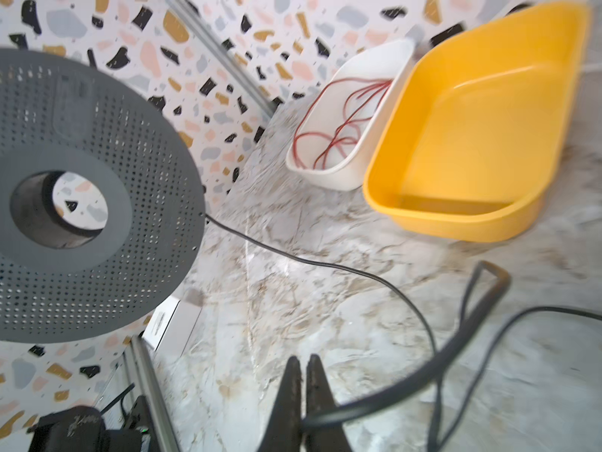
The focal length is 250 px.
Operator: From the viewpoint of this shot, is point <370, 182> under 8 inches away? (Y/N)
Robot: N
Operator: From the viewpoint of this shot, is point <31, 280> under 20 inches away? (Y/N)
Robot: Y
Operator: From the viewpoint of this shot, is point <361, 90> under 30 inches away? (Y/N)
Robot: Y
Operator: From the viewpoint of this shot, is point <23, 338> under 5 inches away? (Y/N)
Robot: N
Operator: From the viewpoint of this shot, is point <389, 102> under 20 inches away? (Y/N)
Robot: Y
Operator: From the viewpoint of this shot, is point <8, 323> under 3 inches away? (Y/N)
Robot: N
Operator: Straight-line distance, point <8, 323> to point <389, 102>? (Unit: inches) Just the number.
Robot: 17.2
